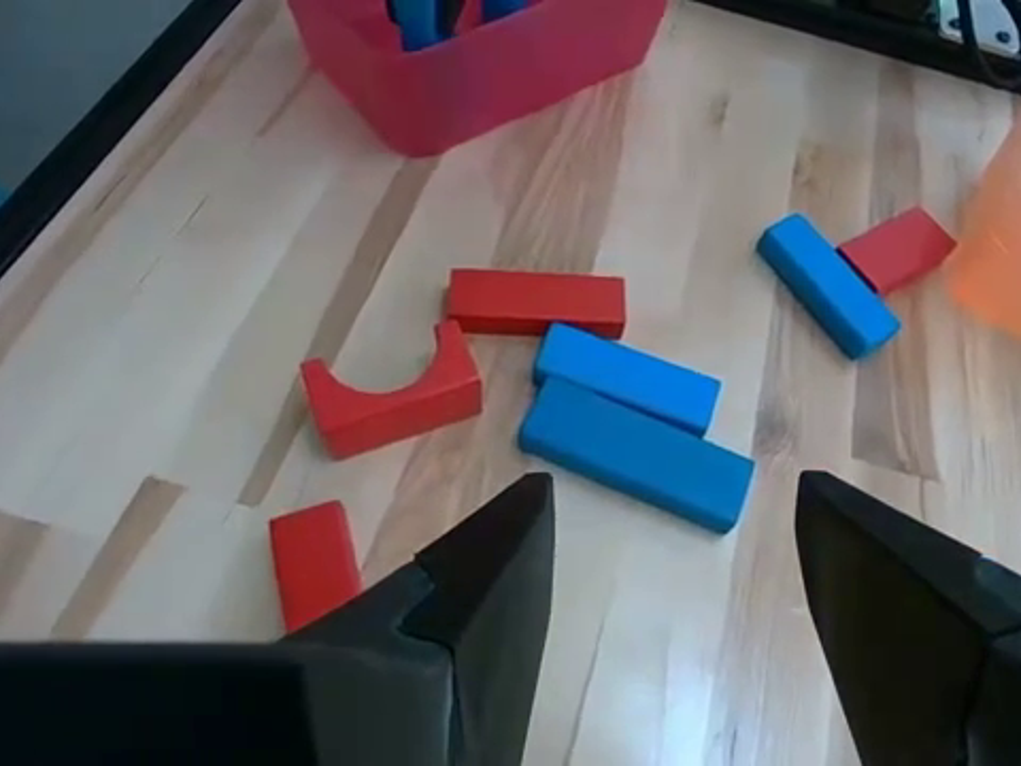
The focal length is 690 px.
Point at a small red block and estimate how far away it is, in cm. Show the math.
Pixel: (498, 301)
Edge pixels: (448, 300), (624, 308)
Size in the image = sqrt((624 - 448)^2 + (308 - 300)^2) = 176 px
Physical size ≈ 7.5 cm
Depth = focal length * physical size / size in the image = 690 * 7.5 / 176 = 29.4 cm
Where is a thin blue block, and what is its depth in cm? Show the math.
Pixel: (649, 384)
Edge pixels: (538, 350), (713, 406)
Size in the image = sqrt((713 - 538)^2 + (406 - 350)^2) = 184 px
Physical size ≈ 7.5 cm
Depth = focal length * physical size / size in the image = 690 * 7.5 / 184 = 28.1 cm
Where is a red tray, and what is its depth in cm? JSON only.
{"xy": [437, 94], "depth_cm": 31.4}
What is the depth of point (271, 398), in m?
0.273
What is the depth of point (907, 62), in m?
0.439
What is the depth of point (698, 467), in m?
0.269
